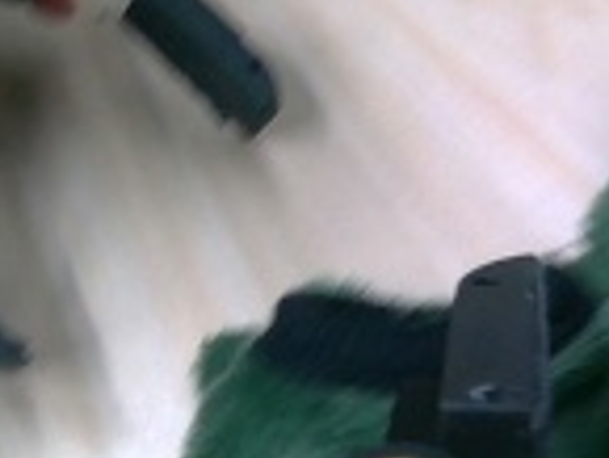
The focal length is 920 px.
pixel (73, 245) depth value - 23.5 cm.
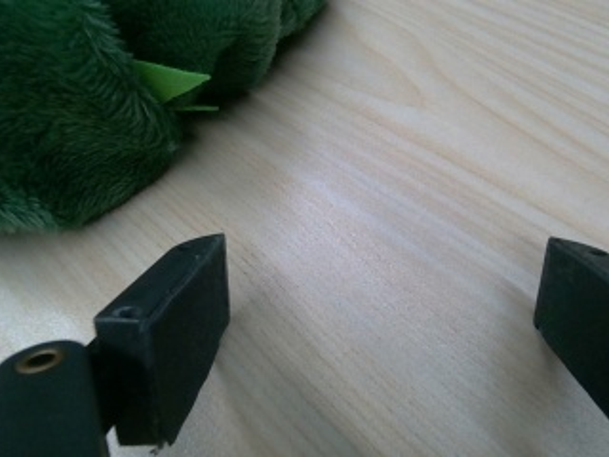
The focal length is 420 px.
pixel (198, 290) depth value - 7.5 cm.
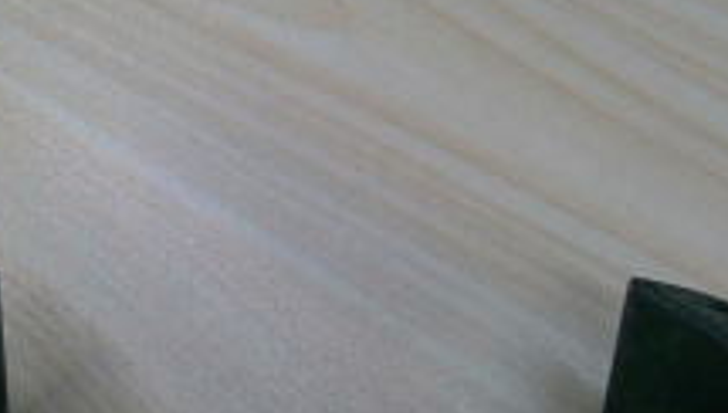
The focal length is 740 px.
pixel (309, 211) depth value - 11.9 cm.
